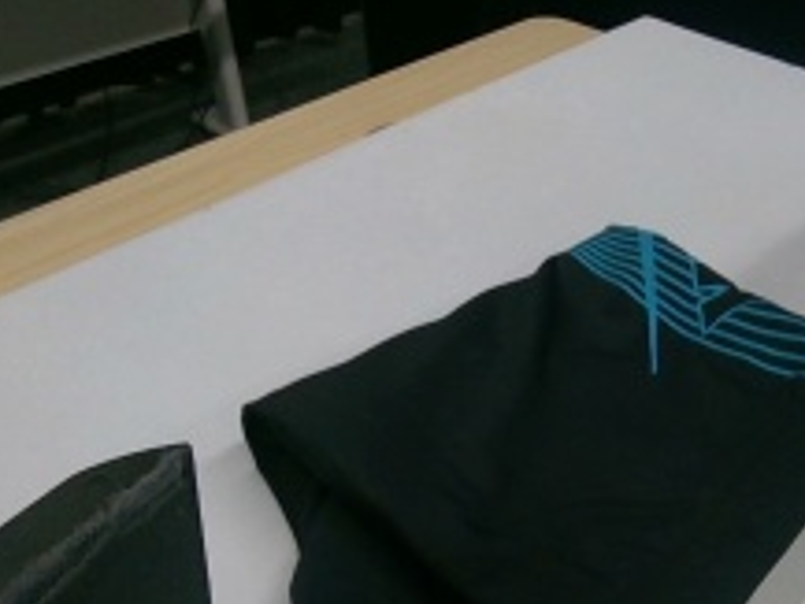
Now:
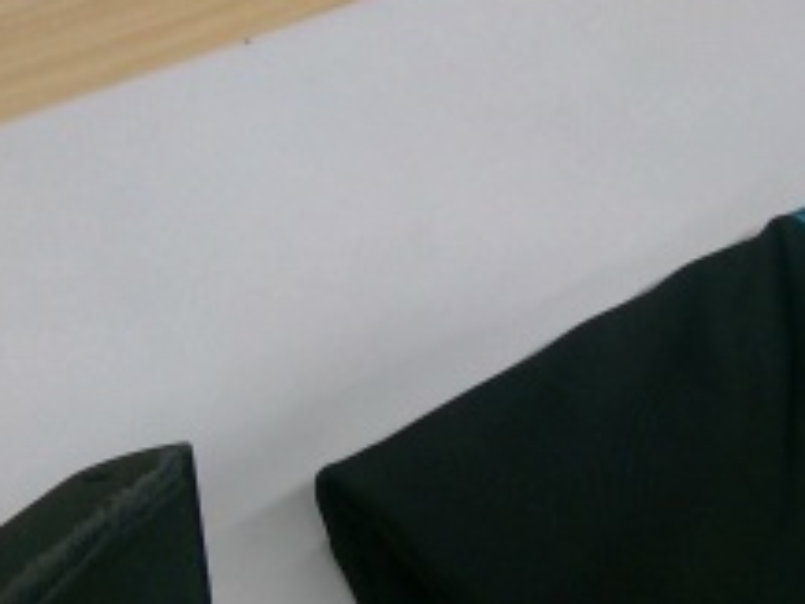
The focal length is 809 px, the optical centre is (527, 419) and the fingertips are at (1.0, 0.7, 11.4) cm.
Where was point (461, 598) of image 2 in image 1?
[319, 451]
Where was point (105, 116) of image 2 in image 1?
[118, 260]
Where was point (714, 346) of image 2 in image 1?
[494, 327]
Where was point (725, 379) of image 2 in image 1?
[499, 342]
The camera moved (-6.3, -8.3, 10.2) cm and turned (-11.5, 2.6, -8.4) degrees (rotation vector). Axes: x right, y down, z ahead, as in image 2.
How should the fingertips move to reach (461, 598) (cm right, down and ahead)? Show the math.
Same point in image 1: (319, 451)
Lens distortion: small
Without the rotation = (319, 451) rotated by (11.5, -2.6, 8.4) degrees = (285, 253)
Parallax in y = 253 - 598 = -345 px
Pixels from centre = 253 - 419 = -166 px
Depth = (focal length * move down - pixels from centre * move ahead) / parallax = (809 * (-8.3) - (-166) * 10.2) / (-345) = (-6714.7 - (-1693.2)) / (-345) = -5021.5 / (-345) = 14.6 cm
Right of the camera = (x - centre x) * depth / focal length = (461 - 527) * 14.6 / 809 = -1.2 cm
Down from the camera = (y - centre y) * depth / focal length = (598 - 419) * 14.6 / 809 = 3.2 cm
Offset = (right, down, depth) - fingertips = (-1.2, 3.2, 14.6) - (1.0, 0.7, 11.4) = (-2.2, 2.5, 3.2) cm
If I closed now, would that point be between the fingertips? no
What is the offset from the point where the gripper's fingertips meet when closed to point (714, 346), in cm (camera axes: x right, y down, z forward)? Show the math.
Same point in image 1: (494, 327)
Lens distortion: small
Without the rotation = (494, 327) rotated by (11.5, -2.6, 8.4) degrees = (482, 150)
Parallax in x = 482 - 714 = -232 px
Pixels from centre = 482 - 527 = -45 px
Depth = (focal length * move right - pixels from centre * move ahead) / parallax = (809 * (-6.3) - (-45) * 10.2) / (-232) = (-5096.7 - (-459)) / (-232) = -4637.7 / (-232) = 20.0 cm
Right of the camera = (x - centre x) * depth / focal length = (714 - 527) * 20.0 / 809 = 4.6 cm
Down from the camera = (y - centre y) * depth / focal length = (346 - 419) * 20.0 / 809 = -1.8 cm
Offset = (right, down, depth) - fingertips = (4.6, -1.8, 20.0) - (1.0, 0.7, 11.4) = (3.6, -2.5, 8.6) cm
If I closed now, would that point be between the fingertips? no
